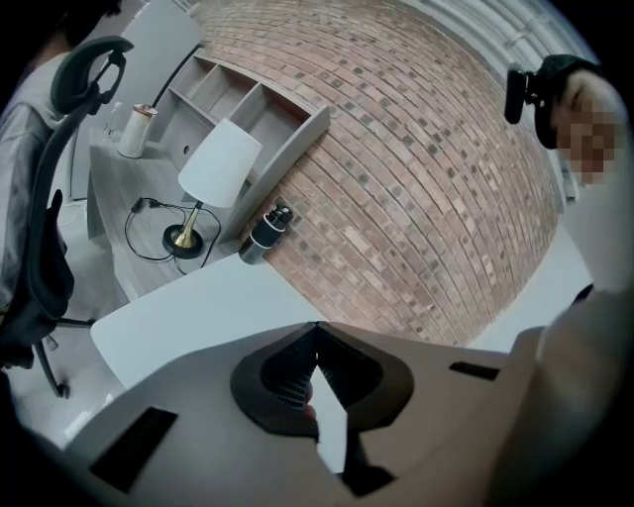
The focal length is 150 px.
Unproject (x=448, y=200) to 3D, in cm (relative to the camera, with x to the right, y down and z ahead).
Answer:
(52.3, -19.8, 45.8)

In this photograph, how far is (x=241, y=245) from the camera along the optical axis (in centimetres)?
61.4

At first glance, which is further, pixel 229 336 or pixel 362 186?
pixel 362 186

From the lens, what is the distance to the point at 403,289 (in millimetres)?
578

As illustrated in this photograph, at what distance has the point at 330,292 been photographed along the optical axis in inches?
25.07

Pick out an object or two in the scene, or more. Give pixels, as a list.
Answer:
- grey desk (120, 199)

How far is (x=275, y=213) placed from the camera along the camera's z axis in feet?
1.54

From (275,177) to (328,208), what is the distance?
222 millimetres

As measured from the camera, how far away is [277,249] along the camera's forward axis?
628 millimetres

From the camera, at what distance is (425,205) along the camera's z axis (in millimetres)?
483

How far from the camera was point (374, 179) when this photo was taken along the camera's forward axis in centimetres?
49.6

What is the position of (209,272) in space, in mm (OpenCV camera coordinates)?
(-314, 66, 391)

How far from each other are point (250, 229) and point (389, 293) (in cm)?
66.6

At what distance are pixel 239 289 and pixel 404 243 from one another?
2.015 ft

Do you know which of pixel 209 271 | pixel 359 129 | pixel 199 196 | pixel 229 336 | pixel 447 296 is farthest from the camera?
pixel 447 296

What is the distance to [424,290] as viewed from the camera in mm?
562

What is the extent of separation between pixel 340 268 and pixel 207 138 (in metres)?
0.59

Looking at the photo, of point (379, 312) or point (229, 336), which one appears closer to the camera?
point (229, 336)
